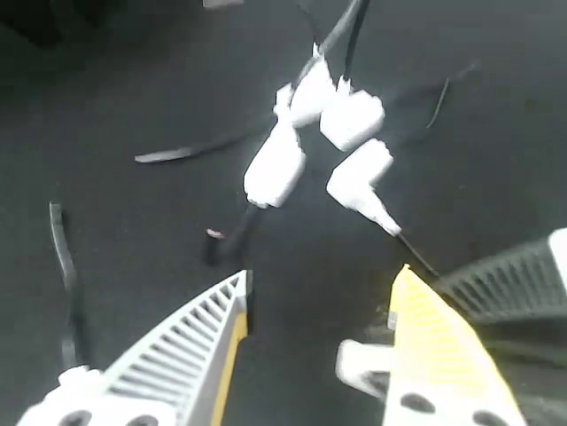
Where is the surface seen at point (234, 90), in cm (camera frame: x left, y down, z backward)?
(3.6, -10.7, -37.1)

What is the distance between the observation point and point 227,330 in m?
0.102

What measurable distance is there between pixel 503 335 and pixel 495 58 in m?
0.374

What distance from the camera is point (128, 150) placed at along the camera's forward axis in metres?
0.331

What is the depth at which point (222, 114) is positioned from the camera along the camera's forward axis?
35.5 cm

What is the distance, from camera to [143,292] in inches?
10.61

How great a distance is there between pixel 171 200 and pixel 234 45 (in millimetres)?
187

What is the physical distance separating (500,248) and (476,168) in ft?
0.237

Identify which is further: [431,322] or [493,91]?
[493,91]

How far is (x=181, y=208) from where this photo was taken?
30.4cm

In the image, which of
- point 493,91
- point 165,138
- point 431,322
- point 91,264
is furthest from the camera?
point 493,91

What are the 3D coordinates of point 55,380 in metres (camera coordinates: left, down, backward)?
(0.130, 0.102, -0.240)

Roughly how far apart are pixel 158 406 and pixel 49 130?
33.2 centimetres

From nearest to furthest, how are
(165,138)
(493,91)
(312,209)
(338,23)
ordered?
1. (312,209)
2. (165,138)
3. (493,91)
4. (338,23)

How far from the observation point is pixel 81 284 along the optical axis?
0.271 meters

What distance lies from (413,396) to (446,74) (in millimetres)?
383

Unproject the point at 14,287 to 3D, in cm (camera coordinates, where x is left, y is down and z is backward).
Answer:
(17.2, 5.3, -26.9)

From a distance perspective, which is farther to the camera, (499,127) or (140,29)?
(140,29)

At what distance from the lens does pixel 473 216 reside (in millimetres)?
309

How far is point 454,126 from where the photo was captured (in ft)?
1.170

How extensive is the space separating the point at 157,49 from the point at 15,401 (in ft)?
1.037

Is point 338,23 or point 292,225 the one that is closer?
point 292,225

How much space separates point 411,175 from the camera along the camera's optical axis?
0.328m
